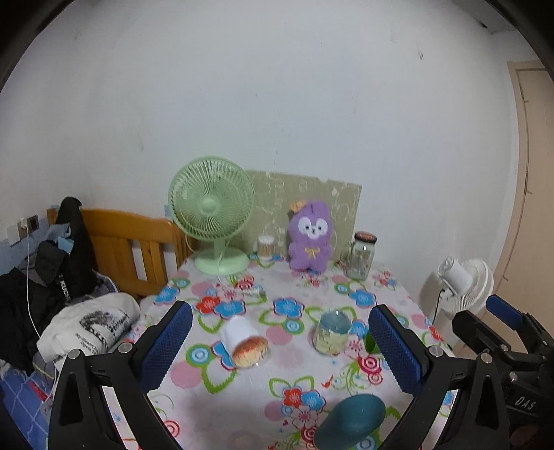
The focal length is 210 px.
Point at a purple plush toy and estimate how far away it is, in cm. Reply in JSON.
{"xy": [310, 227], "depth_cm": 65.3}
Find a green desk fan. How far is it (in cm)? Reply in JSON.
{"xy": [210, 192], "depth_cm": 47.7}
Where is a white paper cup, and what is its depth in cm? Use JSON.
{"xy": [247, 347], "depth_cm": 36.2}
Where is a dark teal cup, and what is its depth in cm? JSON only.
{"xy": [358, 414], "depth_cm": 15.1}
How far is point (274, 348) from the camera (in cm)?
37.3
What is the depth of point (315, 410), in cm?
24.8
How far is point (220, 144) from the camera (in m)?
0.630
